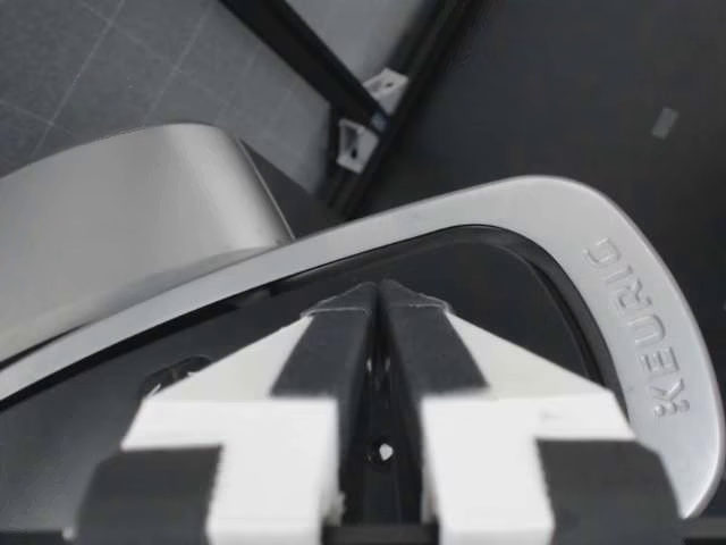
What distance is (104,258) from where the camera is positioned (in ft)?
0.71

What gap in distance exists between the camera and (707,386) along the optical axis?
0.540 ft

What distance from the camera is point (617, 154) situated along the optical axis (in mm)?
464

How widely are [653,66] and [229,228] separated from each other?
350 millimetres

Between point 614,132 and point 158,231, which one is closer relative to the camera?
point 158,231

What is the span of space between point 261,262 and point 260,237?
0.102ft

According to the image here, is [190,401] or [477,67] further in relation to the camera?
[477,67]

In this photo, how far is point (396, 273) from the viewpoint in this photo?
18.0 cm

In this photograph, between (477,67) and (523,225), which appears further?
(477,67)

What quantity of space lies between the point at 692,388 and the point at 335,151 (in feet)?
1.21

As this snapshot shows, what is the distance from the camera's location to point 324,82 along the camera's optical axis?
433mm

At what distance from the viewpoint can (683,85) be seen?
45.6cm

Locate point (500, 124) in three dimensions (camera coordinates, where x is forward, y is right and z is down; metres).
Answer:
(0.495, 0.079, -0.099)

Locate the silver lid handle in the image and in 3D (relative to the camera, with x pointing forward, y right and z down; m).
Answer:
(511, 206), at (0.182, 0.031, -0.016)

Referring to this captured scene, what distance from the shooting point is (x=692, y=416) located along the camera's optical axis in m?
0.16

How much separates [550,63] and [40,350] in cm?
38.9

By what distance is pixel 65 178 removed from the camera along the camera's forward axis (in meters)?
0.23

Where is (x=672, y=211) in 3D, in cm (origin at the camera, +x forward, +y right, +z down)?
(44.4, 17.6, -3.5)
